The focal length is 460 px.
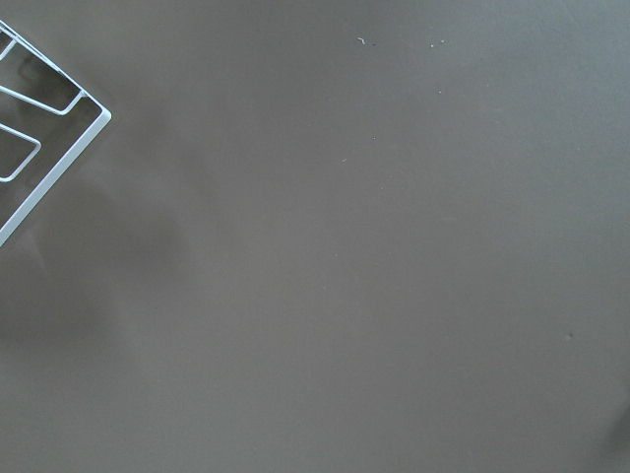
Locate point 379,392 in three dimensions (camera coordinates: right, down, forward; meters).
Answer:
(0.052, 0.125, 0.375)

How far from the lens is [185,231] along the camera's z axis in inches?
15.20

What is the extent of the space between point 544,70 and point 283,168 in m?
0.239

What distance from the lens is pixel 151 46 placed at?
0.397m

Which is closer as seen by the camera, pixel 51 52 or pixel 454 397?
pixel 454 397

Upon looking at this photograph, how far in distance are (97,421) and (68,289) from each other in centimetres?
11.2

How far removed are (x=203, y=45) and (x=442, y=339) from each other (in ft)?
1.056

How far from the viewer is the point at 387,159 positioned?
38.8cm

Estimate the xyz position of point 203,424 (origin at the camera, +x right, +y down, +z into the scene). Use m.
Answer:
(-0.092, 0.151, 0.375)

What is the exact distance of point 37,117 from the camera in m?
0.393

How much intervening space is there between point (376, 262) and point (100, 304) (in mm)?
233

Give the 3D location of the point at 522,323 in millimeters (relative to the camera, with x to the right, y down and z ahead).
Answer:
(170, 70, 377)

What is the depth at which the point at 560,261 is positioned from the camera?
380 millimetres

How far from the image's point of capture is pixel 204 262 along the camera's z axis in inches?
15.11

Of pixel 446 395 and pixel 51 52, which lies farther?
pixel 51 52

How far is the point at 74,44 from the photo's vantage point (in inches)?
15.70

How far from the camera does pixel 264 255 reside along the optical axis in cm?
38.3

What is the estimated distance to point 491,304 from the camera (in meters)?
0.378

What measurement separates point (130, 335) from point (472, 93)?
13.92 inches

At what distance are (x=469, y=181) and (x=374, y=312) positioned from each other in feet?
0.445
